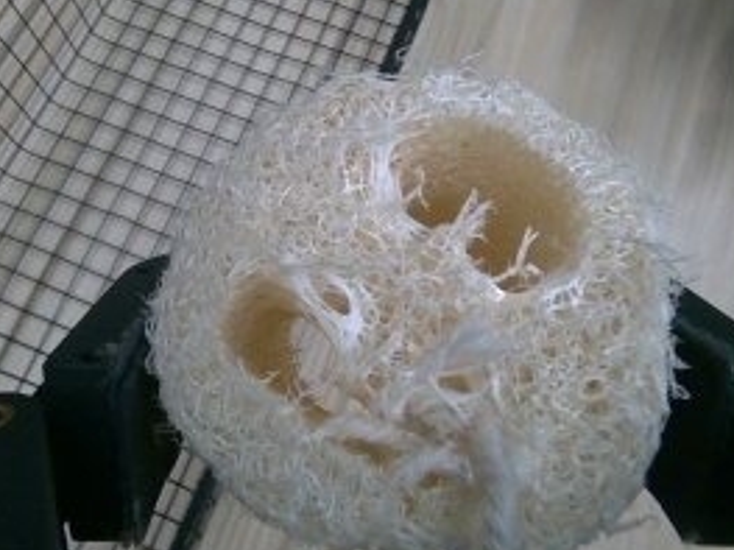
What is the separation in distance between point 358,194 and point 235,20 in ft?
0.849

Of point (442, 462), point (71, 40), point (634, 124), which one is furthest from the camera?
point (634, 124)

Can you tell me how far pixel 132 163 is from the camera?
268mm

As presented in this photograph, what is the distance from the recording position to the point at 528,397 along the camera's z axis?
0.065 meters

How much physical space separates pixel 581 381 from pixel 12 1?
324mm

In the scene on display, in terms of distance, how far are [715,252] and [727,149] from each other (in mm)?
55

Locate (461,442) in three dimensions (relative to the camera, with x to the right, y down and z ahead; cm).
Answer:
(1.0, 1.7, 6.3)

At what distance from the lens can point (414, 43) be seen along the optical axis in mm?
300

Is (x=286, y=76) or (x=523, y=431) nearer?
(x=523, y=431)

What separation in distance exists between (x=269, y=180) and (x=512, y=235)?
0.105ft

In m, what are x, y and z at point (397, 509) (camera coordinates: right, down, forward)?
(0.003, 0.024, 0.063)

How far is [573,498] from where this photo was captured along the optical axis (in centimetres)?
6.5

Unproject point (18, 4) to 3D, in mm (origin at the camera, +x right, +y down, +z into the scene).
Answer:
(-170, -132, 280)

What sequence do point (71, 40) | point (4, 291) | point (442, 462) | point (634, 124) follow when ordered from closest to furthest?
point (442, 462) < point (4, 291) < point (71, 40) < point (634, 124)

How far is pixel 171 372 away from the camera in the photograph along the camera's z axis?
2.74 inches

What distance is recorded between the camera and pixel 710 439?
2.93 inches

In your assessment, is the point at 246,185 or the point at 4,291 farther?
the point at 4,291

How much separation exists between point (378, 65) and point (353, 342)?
0.832 feet

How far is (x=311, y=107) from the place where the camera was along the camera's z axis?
7.6 cm

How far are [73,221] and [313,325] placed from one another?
0.749ft

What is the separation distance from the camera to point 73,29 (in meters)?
0.281

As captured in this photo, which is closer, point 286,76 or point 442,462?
point 442,462

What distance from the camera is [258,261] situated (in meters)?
0.068
